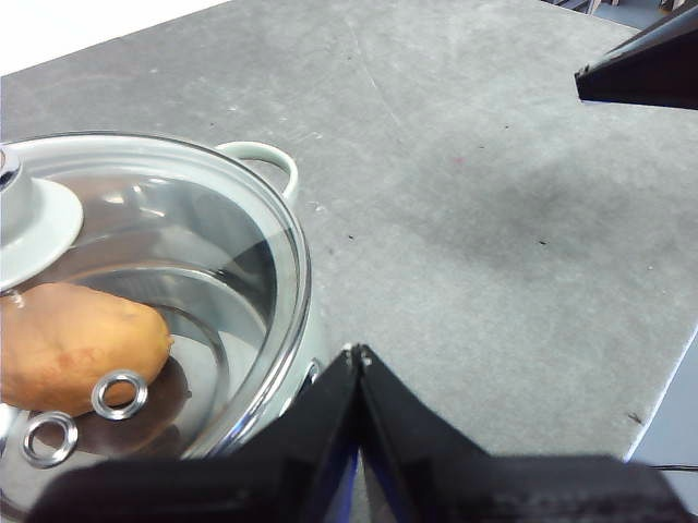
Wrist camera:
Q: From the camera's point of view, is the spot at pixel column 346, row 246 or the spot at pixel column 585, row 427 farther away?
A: spot at pixel column 346, row 246
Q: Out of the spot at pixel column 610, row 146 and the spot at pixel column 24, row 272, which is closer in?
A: spot at pixel column 24, row 272
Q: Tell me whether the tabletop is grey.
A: Yes, the tabletop is grey.
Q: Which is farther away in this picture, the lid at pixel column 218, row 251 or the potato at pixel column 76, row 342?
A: lid
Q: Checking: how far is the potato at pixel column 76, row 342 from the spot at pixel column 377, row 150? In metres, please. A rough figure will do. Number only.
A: 0.36
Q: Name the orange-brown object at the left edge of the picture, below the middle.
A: A potato, possibly a sweet potato.
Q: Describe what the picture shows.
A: A pale pot with a clear lid sits on a grey surface at the left, with an orange-brown potato in view there and dark gripper fingers at the bottom and upper right.
